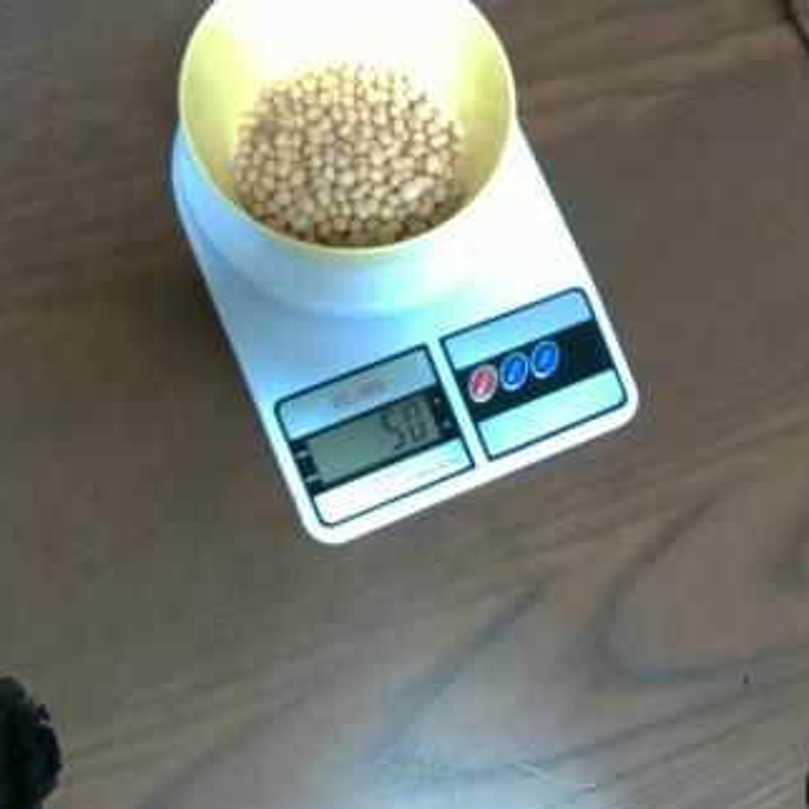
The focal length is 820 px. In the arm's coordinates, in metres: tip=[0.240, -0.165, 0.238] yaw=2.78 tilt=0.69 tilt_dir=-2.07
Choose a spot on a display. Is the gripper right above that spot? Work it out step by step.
Display: pixel (393, 430)
Spot straight below the gripper: (367, 667)
Gap right in the picture ≈ 0.006 m
Gap up in the picture ≈ 0.093 m
Picture right, in the arm's axes = (cos(yaw), sin(yaw)) = (cos(2.78), sin(2.78)) = (-0.935, 0.354)
Picture up, in the arm's axes = (-sin(yaw), cos(yaw)) = (-0.354, -0.935)
Move = gap right * picture right + gap up * picture up = 0.006 * (-0.935, 0.354) + 0.093 * (-0.354, -0.935) = (-0.039, -0.085) m
New position = tip + move = (0.240, -0.165) + (-0.039, -0.085) = (0.201, -0.250) m
Length of the move = sqrt((-0.039)^2 + (-0.085)^2) = 0.094 m
Lined up (within 0.02 m)? 0.094 >= 0.02, so no
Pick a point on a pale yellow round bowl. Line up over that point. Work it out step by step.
Pale yellow round bowl: pixel (242, 48)
Spot straight below the gripper: (367, 667)
Gap right in the picture ≈ -0.057 m
Gap up in the picture ≈ 0.227 m
Picture right, in the arm's axes = (cos(yaw), sin(yaw)) = (cos(2.78), sin(2.78)) = (-0.935, 0.354)
Picture up, in the arm's axes = (-sin(yaw), cos(yaw)) = (-0.354, -0.935)
Move = gap right * picture right + gap up * picture up = -0.057 * (-0.935, 0.354) + 0.227 * (-0.354, -0.935) = (-0.027, -0.232) m
New position = tip + move = (0.240, -0.165) + (-0.027, -0.232) = (0.213, -0.397) m
Length of the move = sqrt((-0.027)^2 + (-0.232)^2) = 0.234 m
Lined up to begin with (within 0.02 m)? 0.234 >= 0.02, so no
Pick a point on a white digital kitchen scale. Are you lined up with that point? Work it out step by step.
White digital kitchen scale: pixel (430, 363)
Spot straight below the gripper: (367, 667)
Gap right in the picture ≈ 0.021 m
Gap up in the picture ≈ 0.122 m
Picture right, in the arm's axes = (cos(yaw), sin(yaw)) = (cos(2.78), sin(2.78)) = (-0.935, 0.354)
Picture up, in the arm's axes = (-sin(yaw), cos(yaw)) = (-0.354, -0.935)
Move = gap right * picture right + gap up * picture up = 0.021 * (-0.935, 0.354) + 0.122 * (-0.354, -0.935) = (-0.063, -0.107) m
New position = tip + move = (0.240, -0.165) + (-0.063, -0.107) = (0.177, -0.272) m
Length of the move = sqrt((-0.063)^2 + (-0.107)^2) = 0.124 m
Lined up (within 0.02 m)? 0.124 >= 0.02, so no
